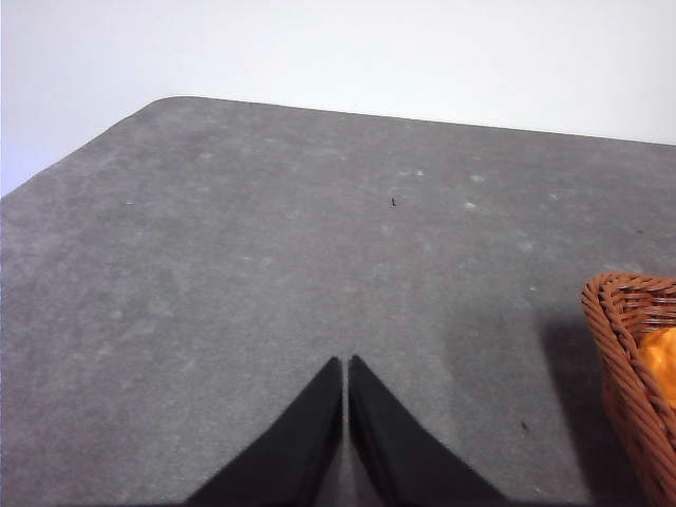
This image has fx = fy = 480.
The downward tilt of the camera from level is 33 deg.
